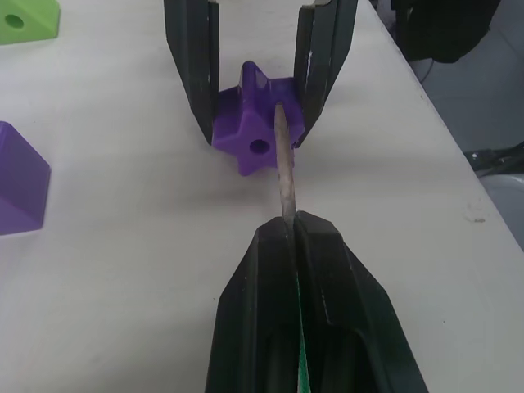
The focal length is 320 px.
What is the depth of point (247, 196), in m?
0.13
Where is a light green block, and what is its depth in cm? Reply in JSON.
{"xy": [26, 20], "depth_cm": 17.0}
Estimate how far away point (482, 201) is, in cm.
13.0
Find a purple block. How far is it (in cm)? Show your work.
Position in the image: (24, 171)
Edges: (25, 141), (25, 231)
Apparent span = 231 - 141 = 90 px
Real span ≈ 3.4 cm
Distance from the camera = focal length * real span / apparent span = 320 * 3.4 / 90 = 12.1 cm
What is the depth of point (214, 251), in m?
0.12
